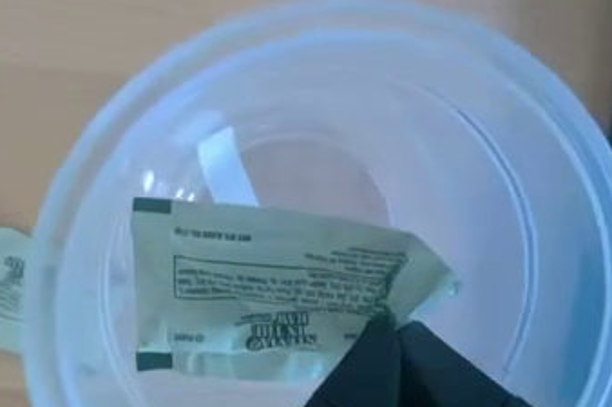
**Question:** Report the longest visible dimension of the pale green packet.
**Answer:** 50 millimeters.

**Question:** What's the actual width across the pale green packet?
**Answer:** 31 millimeters.

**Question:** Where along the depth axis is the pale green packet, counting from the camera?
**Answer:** 103 millimeters.

